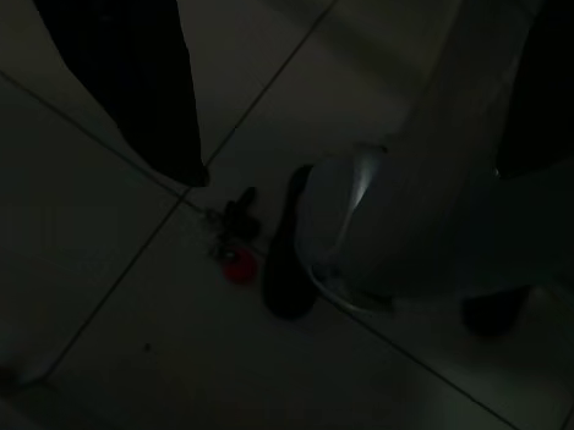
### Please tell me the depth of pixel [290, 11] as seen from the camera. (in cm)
The depth is 64.6cm.

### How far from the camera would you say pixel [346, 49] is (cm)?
Roughly 65.1cm.

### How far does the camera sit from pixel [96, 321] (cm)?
Approximately 61.7cm.

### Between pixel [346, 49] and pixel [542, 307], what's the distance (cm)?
They're about 41.8cm apart.

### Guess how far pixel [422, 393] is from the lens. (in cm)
Around 59.6cm.

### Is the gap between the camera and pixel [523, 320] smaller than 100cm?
yes

